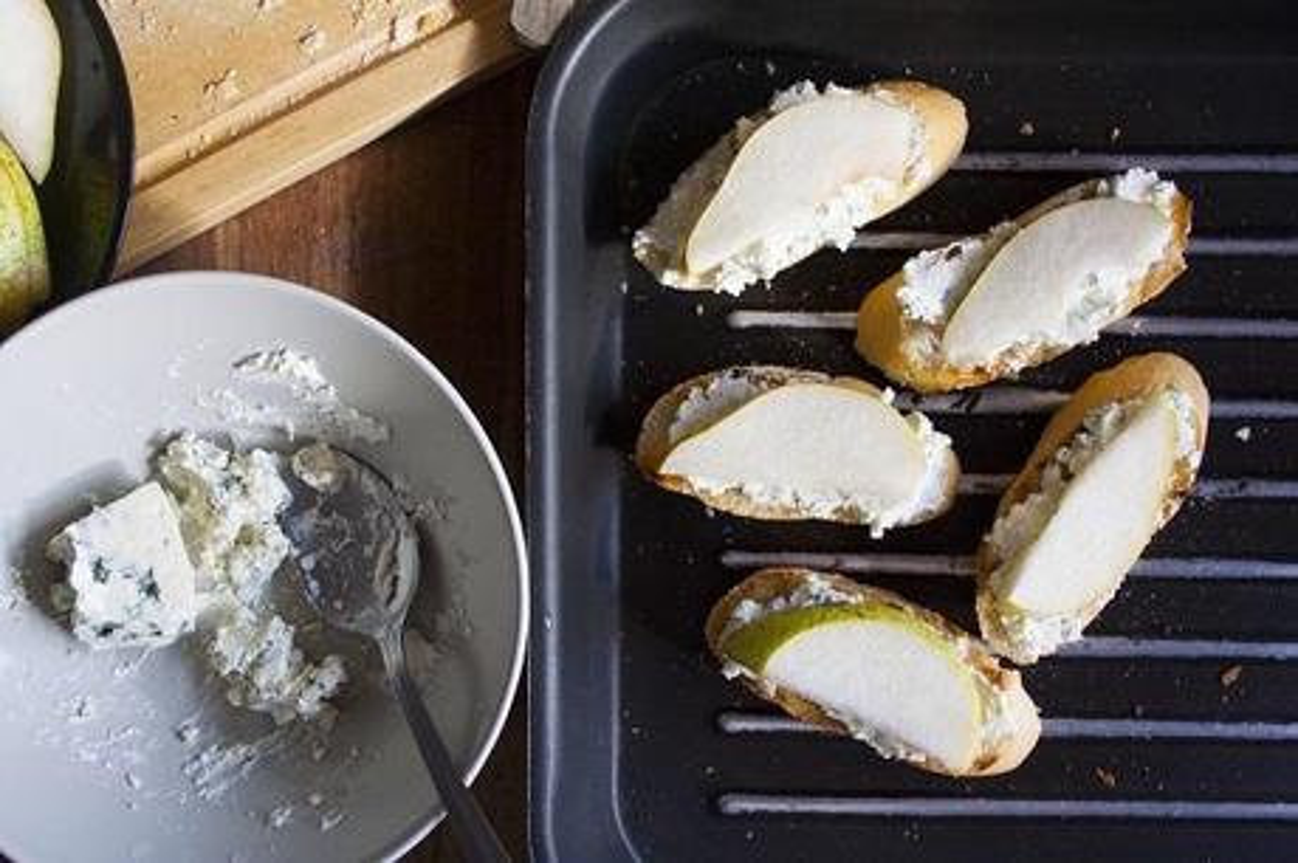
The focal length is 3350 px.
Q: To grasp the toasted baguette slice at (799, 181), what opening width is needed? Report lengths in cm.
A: 4.3
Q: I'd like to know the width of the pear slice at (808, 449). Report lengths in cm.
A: 3.3
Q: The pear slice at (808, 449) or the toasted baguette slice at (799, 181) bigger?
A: toasted baguette slice
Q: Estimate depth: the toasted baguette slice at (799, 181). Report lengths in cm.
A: 92.8
